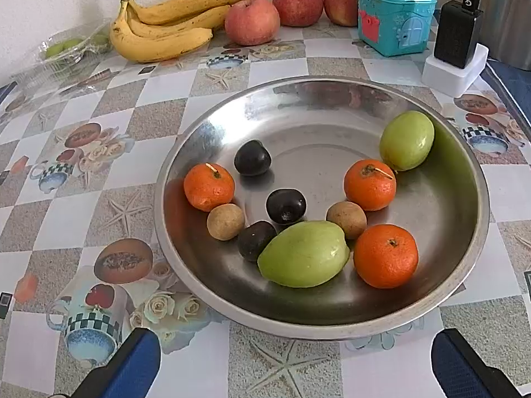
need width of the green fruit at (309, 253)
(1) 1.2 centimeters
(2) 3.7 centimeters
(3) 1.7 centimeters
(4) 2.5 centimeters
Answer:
2
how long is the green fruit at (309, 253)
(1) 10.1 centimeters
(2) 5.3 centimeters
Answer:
2
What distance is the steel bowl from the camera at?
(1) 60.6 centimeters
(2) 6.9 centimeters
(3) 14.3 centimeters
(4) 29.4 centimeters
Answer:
4
